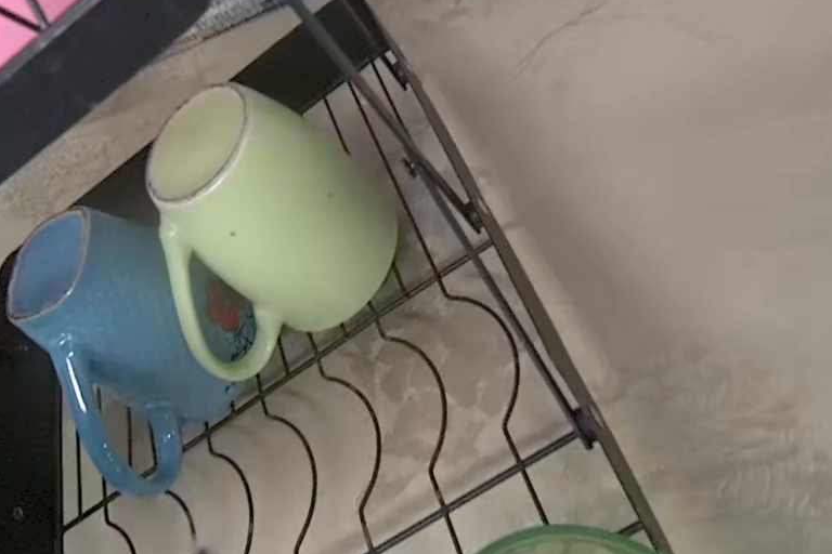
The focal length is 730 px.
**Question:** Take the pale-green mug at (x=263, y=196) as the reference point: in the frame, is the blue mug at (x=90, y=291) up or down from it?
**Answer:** down

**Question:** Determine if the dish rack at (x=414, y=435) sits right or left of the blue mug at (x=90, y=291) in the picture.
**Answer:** right

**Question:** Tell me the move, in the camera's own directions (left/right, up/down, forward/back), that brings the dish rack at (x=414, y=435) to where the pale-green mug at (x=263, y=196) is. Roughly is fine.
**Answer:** 6 cm to the left, 10 cm up, 3 cm back

